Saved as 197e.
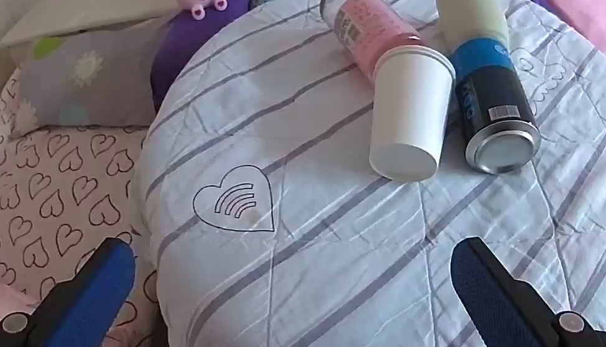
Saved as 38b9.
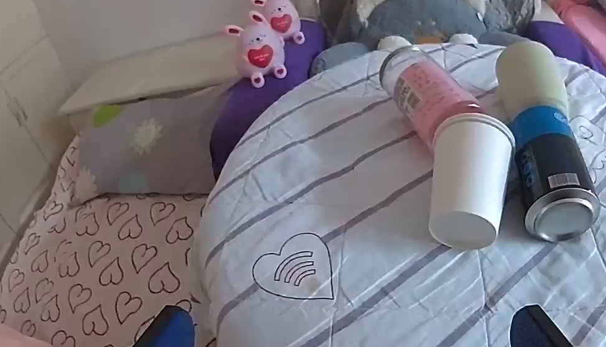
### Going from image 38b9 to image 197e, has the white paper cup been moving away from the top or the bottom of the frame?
the bottom

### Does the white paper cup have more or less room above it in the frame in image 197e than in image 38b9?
less

